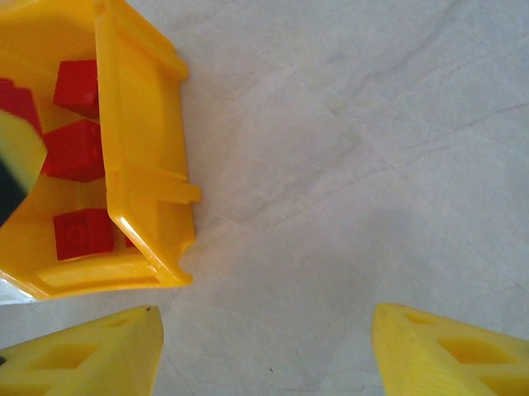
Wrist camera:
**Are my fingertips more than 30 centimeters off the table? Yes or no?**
No.

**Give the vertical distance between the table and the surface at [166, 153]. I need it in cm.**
Around 2.9 centimeters.

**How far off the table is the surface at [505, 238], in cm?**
Around 0.0 centimeters.

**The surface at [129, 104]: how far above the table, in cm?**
Around 6.2 centimeters.

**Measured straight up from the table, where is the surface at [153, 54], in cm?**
Around 3.7 centimeters.

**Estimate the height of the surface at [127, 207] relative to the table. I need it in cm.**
Around 7.7 centimeters.

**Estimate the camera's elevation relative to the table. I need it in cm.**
Around 19.3 centimeters.

